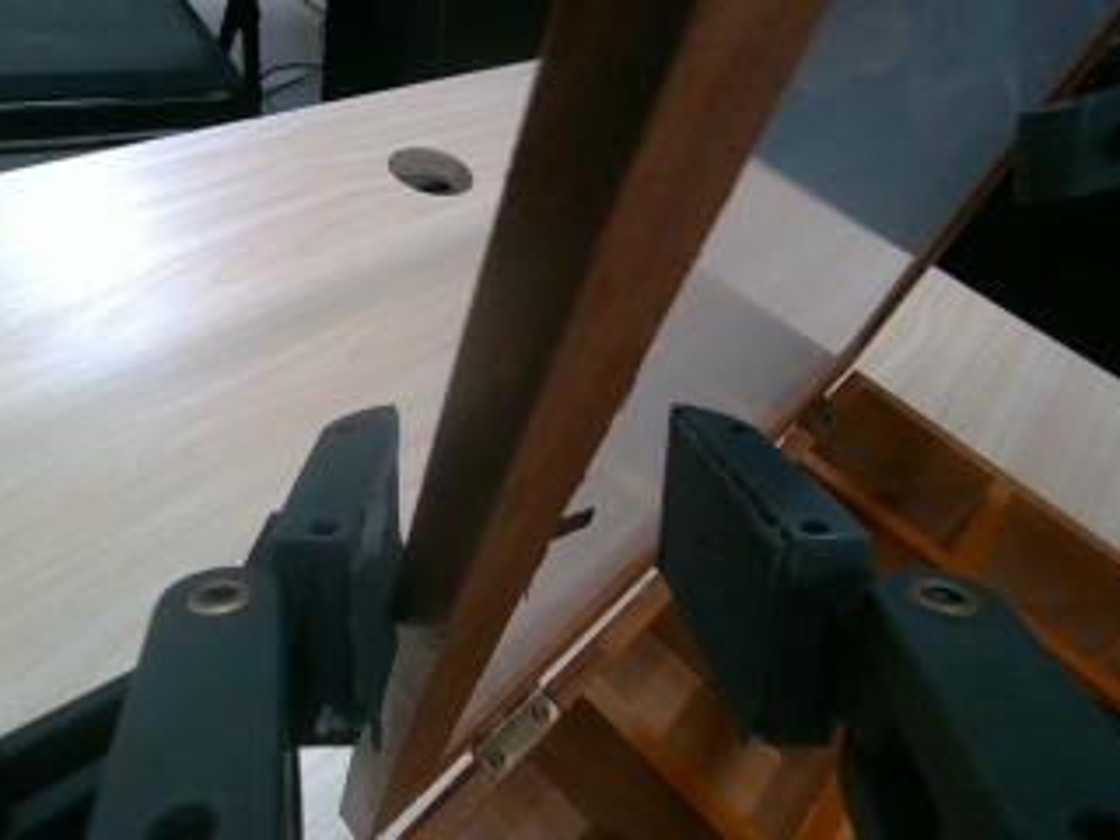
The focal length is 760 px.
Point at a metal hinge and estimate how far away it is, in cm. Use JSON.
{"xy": [526, 722], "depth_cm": 17.9}
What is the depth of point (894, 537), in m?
0.25
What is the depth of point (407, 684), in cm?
9.4
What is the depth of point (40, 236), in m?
0.33
